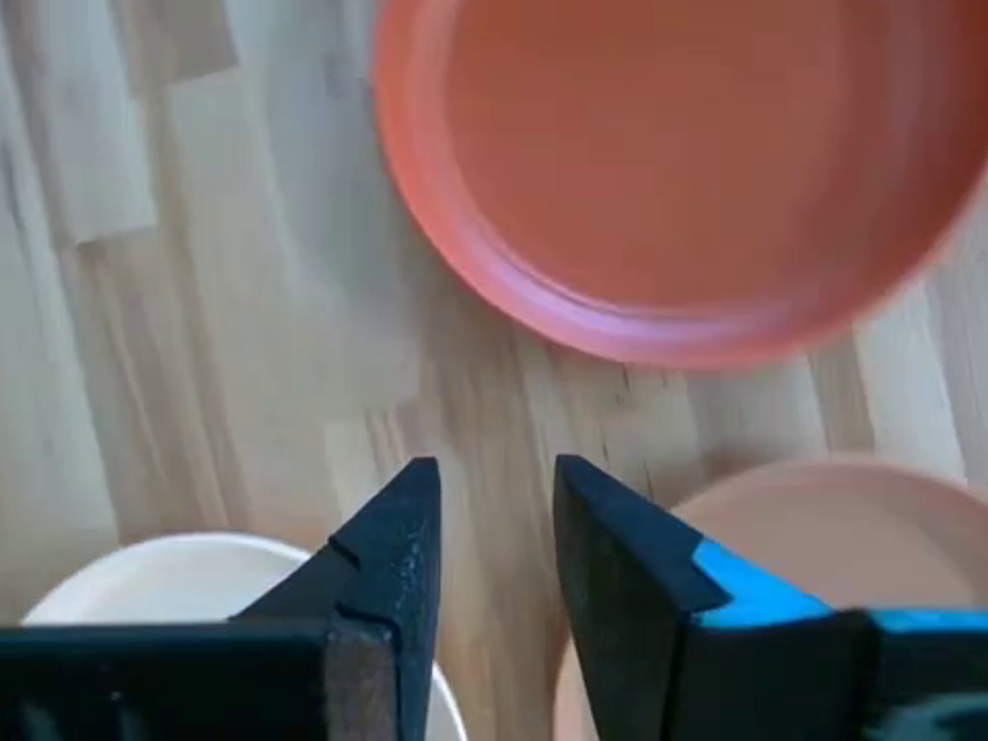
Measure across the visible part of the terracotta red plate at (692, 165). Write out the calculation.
Real size ≈ 17.8 cm
Opposite edges: (398, 183), (978, 183)
Apparent size = 978 - 398 = 580 px
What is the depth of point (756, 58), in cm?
23.1
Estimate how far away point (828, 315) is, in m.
0.211
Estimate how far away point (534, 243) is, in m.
0.238
